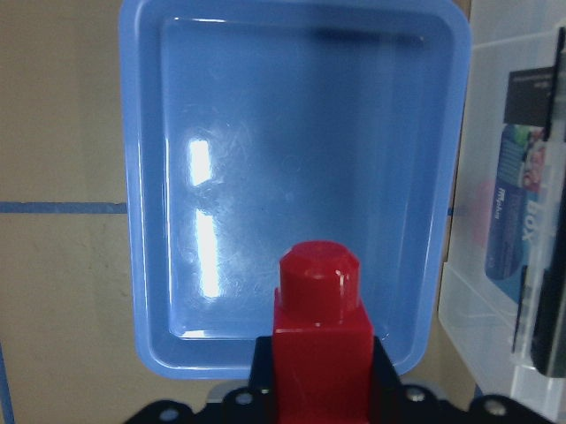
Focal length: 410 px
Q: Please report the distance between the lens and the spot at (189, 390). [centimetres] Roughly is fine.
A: about 44 cm
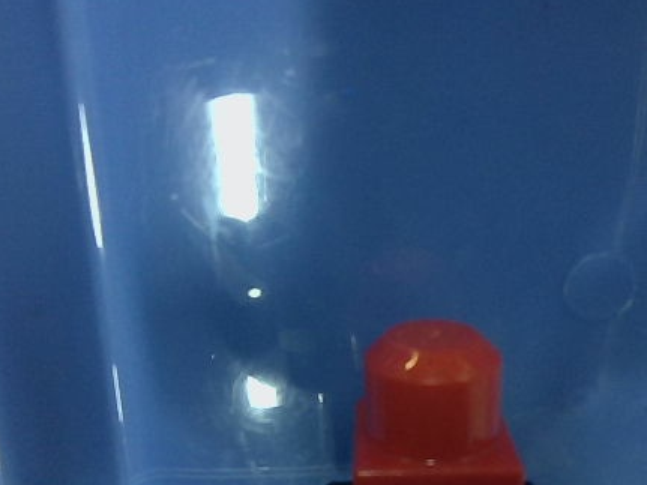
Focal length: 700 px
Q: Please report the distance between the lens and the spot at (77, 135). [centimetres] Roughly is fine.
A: about 16 cm
